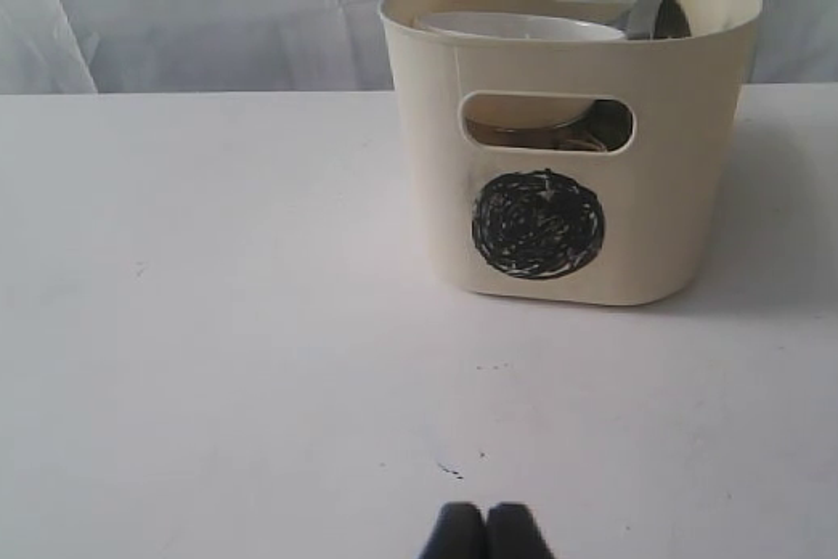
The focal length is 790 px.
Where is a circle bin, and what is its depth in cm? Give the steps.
Location: (602, 228)
Edge pixels: (408, 152), (724, 152)
Size in the image = 724 - 408 = 316 px
Real size: about 15.1 cm
Depth = focal length * real size / size in the image = 790 * 15.1 / 316 = 37.8 cm
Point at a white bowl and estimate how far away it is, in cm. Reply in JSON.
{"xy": [506, 111], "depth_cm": 37.4}
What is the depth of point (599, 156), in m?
0.36
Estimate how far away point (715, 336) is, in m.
0.40
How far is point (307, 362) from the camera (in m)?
0.40
